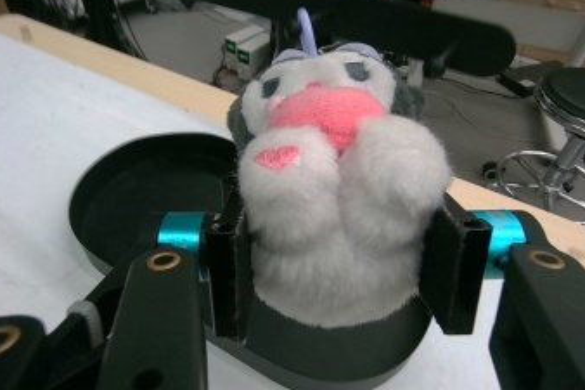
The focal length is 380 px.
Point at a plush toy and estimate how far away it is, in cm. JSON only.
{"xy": [345, 172], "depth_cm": 7.6}
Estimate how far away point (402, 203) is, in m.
0.07
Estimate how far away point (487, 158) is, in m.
1.45
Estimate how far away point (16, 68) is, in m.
0.50
